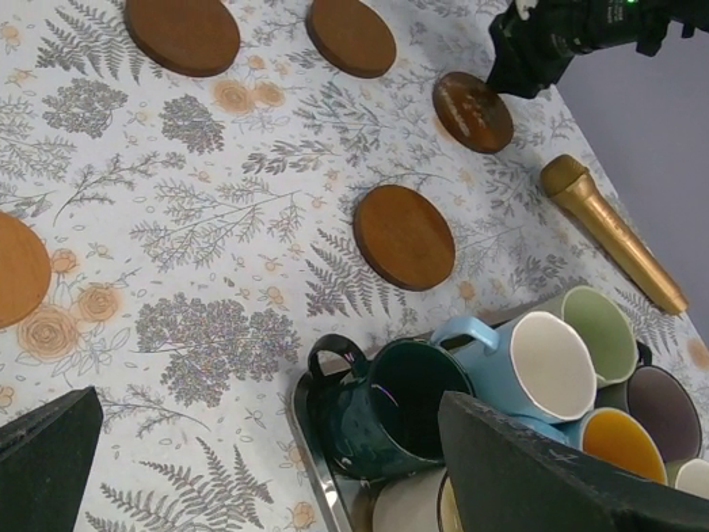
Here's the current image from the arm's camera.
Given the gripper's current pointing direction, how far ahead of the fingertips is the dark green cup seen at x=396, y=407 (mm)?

171 millimeters

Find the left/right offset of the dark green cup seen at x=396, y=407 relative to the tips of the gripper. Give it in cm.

9.8 centimeters right

